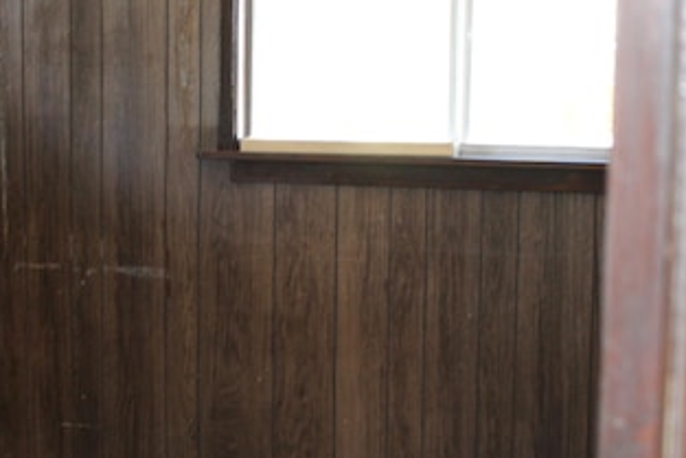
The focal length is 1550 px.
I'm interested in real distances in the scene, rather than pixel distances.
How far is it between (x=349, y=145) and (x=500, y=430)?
0.81m

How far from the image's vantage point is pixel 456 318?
391 cm

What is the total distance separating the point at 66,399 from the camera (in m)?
4.22

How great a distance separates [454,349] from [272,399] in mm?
509

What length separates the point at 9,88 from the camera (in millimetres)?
4199

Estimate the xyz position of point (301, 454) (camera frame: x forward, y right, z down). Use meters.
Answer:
(4.06, -0.11, 0.59)

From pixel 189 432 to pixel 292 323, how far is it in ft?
1.40

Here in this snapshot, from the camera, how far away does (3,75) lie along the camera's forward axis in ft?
13.8

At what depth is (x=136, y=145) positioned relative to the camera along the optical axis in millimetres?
4110

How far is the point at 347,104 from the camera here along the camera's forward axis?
3.94m

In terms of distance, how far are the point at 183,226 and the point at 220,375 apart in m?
0.41

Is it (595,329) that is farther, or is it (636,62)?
(595,329)

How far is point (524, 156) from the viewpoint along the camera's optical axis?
3.81 m

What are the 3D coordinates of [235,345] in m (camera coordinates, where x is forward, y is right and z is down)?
(4.08, -0.28, 0.31)

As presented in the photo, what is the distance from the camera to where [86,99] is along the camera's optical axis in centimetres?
413

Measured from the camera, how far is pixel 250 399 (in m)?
4.08

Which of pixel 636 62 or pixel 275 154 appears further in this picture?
pixel 275 154

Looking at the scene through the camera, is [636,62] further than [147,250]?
No

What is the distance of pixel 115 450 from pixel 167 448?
0.52 feet

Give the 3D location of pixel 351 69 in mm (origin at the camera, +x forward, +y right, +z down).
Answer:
(3925, 21, -401)

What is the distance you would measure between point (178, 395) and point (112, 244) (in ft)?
1.46
